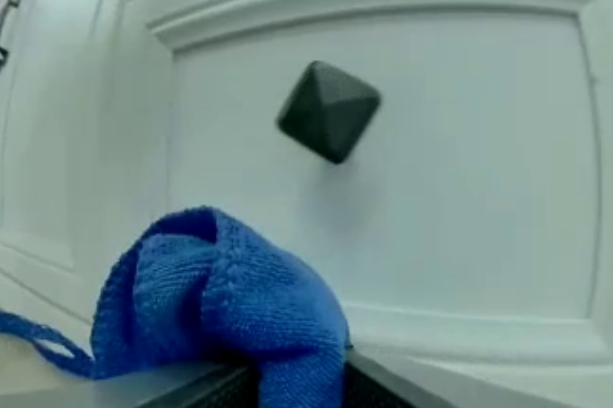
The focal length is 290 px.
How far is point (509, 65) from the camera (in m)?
0.089
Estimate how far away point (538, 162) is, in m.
0.088
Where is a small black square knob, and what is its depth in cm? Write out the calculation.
Position in the image: (331, 107)
Endpoints: (306, 147), (350, 74)
Span in the image = sqrt((350 - 306)^2 + (147 - 74)^2) = 85 px
Real span: about 3.0 cm
Depth = focal length * real span / span in the image = 290 * 3.0 / 85 = 10.2 cm
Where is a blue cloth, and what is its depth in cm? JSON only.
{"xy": [200, 287], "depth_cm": 7.8}
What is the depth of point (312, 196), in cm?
11.8
